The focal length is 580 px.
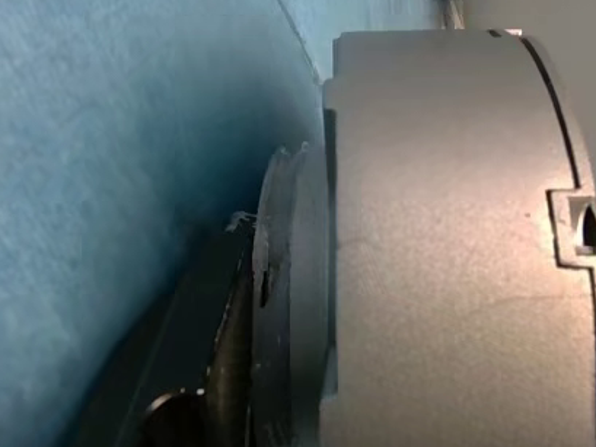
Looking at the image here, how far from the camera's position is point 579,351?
0.060m

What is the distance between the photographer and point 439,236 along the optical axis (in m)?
0.063

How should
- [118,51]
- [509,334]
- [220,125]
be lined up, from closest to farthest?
[509,334]
[118,51]
[220,125]

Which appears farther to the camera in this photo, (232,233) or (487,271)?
(232,233)

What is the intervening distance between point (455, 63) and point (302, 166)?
29 millimetres

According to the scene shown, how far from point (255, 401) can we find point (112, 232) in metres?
0.030

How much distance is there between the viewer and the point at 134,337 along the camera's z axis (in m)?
0.076

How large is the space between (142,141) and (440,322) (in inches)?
1.90

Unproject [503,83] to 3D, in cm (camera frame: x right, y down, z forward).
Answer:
(2.7, -1.9, 7.3)

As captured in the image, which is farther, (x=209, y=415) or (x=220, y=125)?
(x=220, y=125)

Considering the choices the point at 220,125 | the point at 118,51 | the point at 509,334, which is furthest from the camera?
the point at 220,125

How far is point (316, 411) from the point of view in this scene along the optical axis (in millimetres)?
78

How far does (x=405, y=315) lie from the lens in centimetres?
6.1

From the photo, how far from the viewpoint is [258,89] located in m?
0.119

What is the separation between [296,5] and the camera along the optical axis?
14.2cm

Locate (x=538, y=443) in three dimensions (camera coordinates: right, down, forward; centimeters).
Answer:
(2.5, 2.3, 6.0)

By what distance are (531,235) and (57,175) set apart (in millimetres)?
56

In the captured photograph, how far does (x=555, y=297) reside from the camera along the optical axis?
0.061 metres

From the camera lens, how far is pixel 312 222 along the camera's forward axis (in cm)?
8.0

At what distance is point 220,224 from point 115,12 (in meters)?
0.037

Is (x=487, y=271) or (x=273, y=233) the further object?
(x=273, y=233)

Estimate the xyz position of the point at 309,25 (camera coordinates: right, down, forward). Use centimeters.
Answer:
(0.3, -5.3, 15.0)
